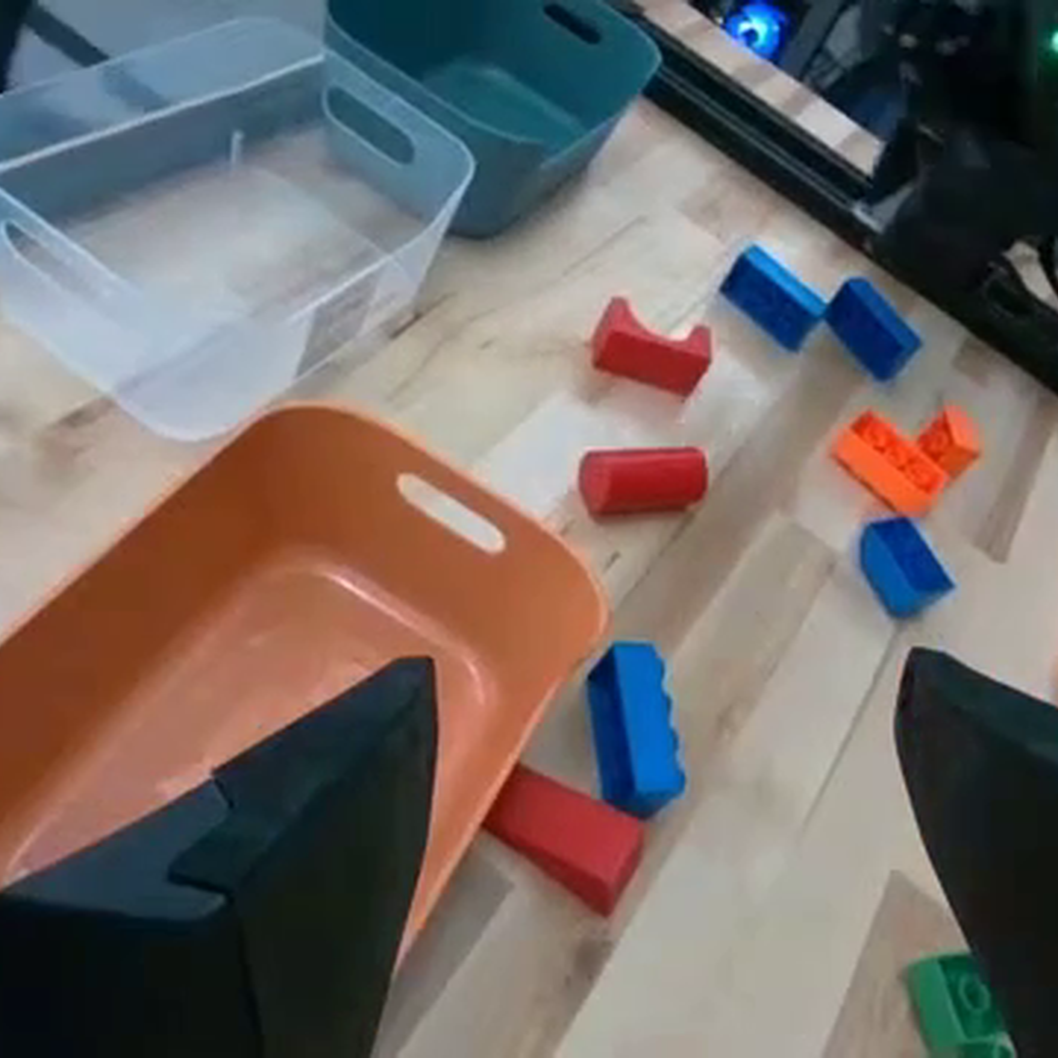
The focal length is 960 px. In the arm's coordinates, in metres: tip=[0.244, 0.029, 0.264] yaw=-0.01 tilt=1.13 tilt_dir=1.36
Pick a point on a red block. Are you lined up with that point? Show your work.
Red block: at (577, 836)
Going straight down, the gripper lands: below the picture
Offset right in the picture ≈ 0.084 m
Offset up in the picture ≈ 0.098 m
Picture right, in the arm's axes = (cos(yaw), sin(yaw)) = (cos(-0.01), sin(-0.01)) = (1.000, -0.010)
Picture up, in the arm's axes = (-sin(yaw), cos(yaw)) = (0.010, 1.000)
Move = offset right × picture right + offset up × picture up = 0.084 × (1.000, -0.010) + 0.098 × (0.010, 1.000) = (0.085, 0.097) m
Target = tip + move = (0.244, 0.029) + (0.085, 0.097) = (0.329, 0.126) m
Length of the move = √(0.085² + 0.097²) = 0.129 m
Lined up (within 0.02 m)? 0.129 ≥ 0.02, so no
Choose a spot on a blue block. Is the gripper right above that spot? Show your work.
Blue block: at (630, 703)
Going straight down, the gripper lands: below the picture
Offset right in the picture ≈ 0.099 m
Offset up in the picture ≈ 0.147 m
Picture right, in the arm's axes = (cos(yaw), sin(yaw)) = (cos(-0.01), sin(-0.01)) = (1.000, -0.010)
Picture up, in the arm's axes = (-sin(yaw), cos(yaw)) = (0.010, 1.000)
Move = offset right × picture right + offset up × picture up = 0.099 × (1.000, -0.010) + 0.147 × (0.010, 1.000) = (0.100, 0.146) m
Target = tip + move = (0.244, 0.029) + (0.100, 0.146) = (0.344, 0.175) m
Length of the move = √(0.100² + 0.146²) = 0.177 m
Lined up (within 0.02 m)? 0.177 ≥ 0.02, so no
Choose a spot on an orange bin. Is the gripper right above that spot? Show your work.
Orange bin: at (327, 559)
Going straight down, the gripper lands: below the picture
Offset right in the picture ≈ -0.026 m
Offset up in the picture ≈ 0.198 m
Picture right, in the arm's axes = (cos(yaw), sin(yaw)) = (cos(-0.01), sin(-0.01)) = (1.000, -0.010)
Picture up, in the arm's axes = (-sin(yaw), cos(yaw)) = (0.010, 1.000)
Move = offset right × picture right + offset up × picture up = -0.026 × (1.000, -0.010) + 0.198 × (0.010, 1.000) = (-0.024, 0.198) m
Target = tip + move = (0.244, 0.029) + (-0.024, 0.198) = (0.220, 0.227) m
Length of the move = √((-0.024)² + 0.198²) = 0.199 m
Lined up (within 0.02 m)? 0.199 ≥ 0.02, so no
